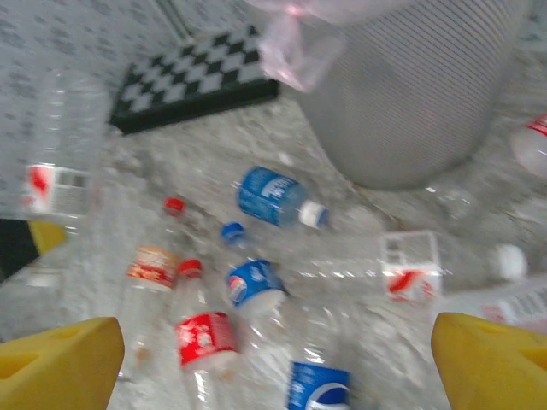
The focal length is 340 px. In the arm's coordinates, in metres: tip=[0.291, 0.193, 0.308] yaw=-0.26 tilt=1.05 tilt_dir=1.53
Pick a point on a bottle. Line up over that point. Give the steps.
Bottle: at (150, 278)
Going straight down, the gripper lands at: (385, 391)
Error right in the picture ~ -0.265 m
Error up in the picture ~ 0.137 m
Picture right, in the arm's axes = (cos(yaw), sin(yaw)) = (cos(-0.26), sin(-0.26)) = (0.966, -0.257)
Picture up, in the arm's axes = (-sin(yaw), cos(yaw)) = (0.257, 0.966)
Move = error right * picture right + error up * picture up = -0.265 * (0.966, -0.257) + 0.137 * (0.257, 0.966) = (-0.221, 0.200) m
New position = tip + move = (0.291, 0.193) + (-0.221, 0.200) = (0.070, 0.393) m
Length of the move = sqrt((-0.221)**2 + 0.200**2) = 0.298 m
Lined up to begin with (within 0.02 m)? 0.298 >= 0.02, so no
